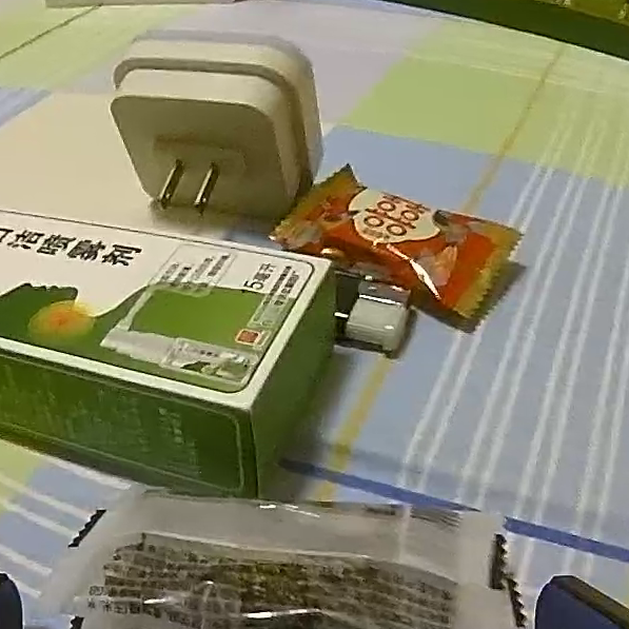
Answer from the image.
gripper opening for the white charger plug at <214, 118> (m)	0.065
